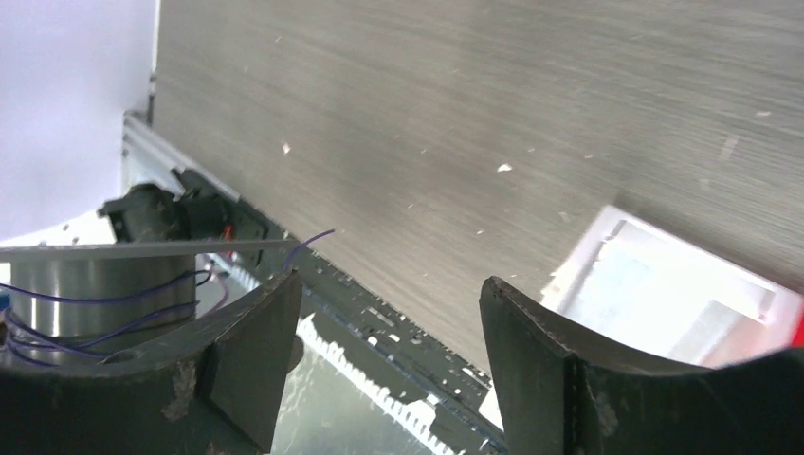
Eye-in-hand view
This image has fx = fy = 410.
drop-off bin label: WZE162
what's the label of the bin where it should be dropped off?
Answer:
the drop-off bin label is WZE162.
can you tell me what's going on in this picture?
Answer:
two black gripper fingers hang over a grey, debris-speckled surface, with a white tray on the right and a metallic cylinder with thin purple wire on the left.
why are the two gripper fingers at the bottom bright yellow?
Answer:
they aren't yellow, the two gripper fingers are black.
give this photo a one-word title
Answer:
workshop
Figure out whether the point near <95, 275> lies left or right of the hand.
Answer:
Left
